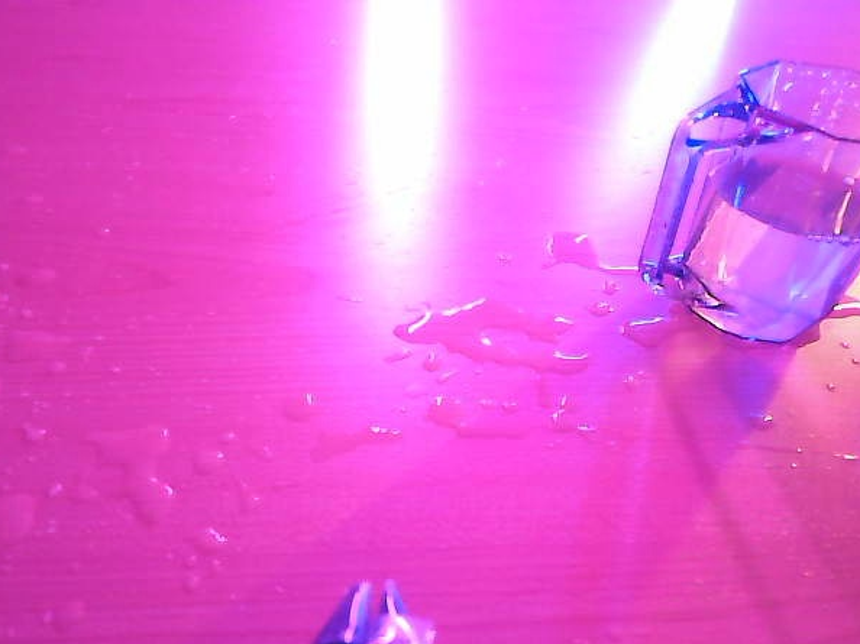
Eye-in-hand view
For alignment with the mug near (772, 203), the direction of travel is right.
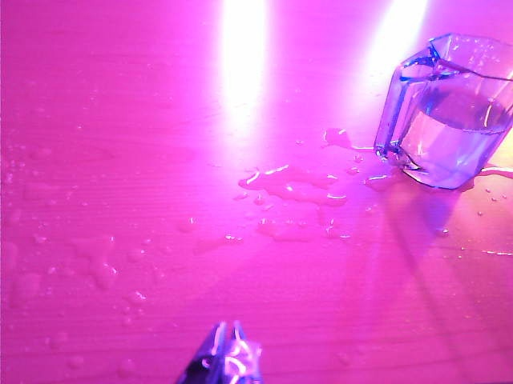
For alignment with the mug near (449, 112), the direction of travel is right.
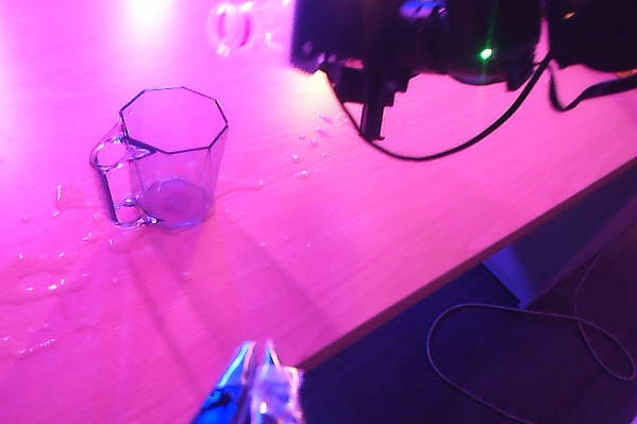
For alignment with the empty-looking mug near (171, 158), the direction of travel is left.
